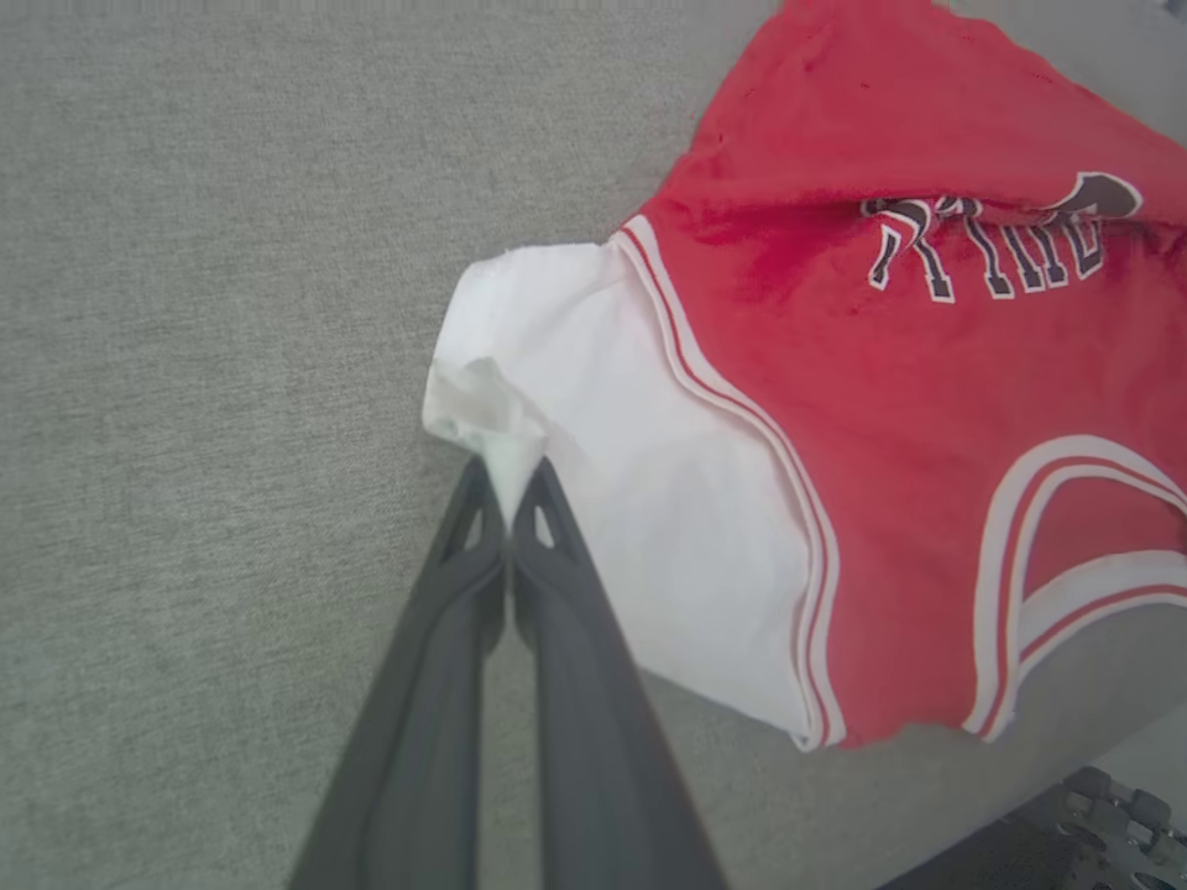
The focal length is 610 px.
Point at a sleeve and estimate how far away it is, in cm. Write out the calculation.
Position in the image: (610, 396)
Opposite edges: (470, 268), (810, 721)
Size in the image = sqrt((810 - 470)^2 + (721 - 268)^2) = 566 px
Real size ≈ 17.0 cm
Distance from the camera = focal length * real size / size in the image = 610 * 17.0 / 566 = 18.3 cm
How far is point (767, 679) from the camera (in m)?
0.172
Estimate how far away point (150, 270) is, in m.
0.175
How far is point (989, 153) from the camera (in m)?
0.237
